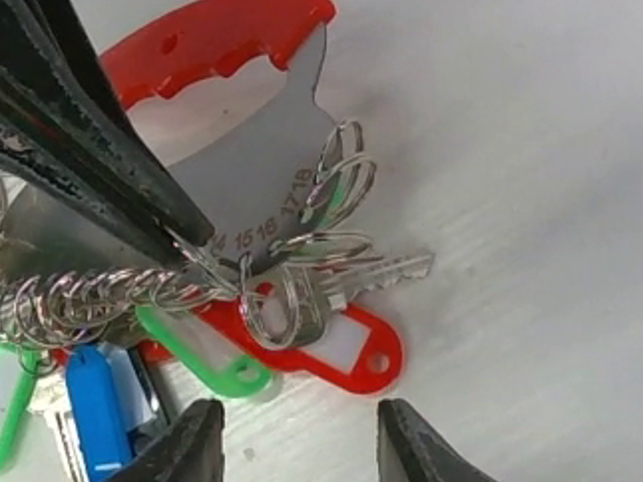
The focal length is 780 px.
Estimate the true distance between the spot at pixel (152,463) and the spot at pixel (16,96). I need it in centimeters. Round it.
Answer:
About 7 cm.
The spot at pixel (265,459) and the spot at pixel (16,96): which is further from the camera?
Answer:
The spot at pixel (265,459).
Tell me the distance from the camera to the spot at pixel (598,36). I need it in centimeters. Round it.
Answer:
About 22 cm.
